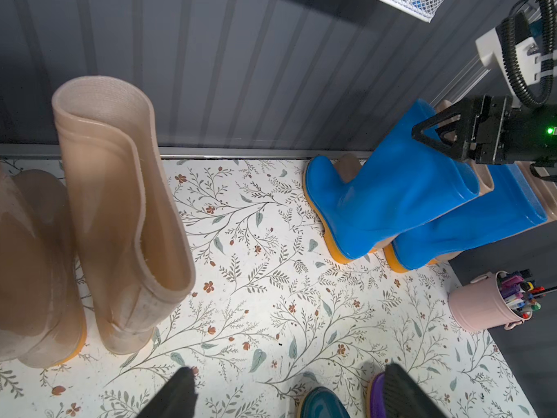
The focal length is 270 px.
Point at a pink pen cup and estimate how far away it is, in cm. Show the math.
Location: (476, 303)
Endpoints: (460, 325), (502, 297)
Size in the image = √((502 - 460)² + (325 - 297)²) = 50 px
Physical size ≈ 10.7 cm
Depth = focal length × physical size / size in the image = 270 × 10.7 / 50 = 57.8 cm
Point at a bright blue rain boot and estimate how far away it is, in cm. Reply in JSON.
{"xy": [506, 211], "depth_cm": 42.6}
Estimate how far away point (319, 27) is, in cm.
44.4
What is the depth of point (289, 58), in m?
0.471
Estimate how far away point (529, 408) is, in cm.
58.1
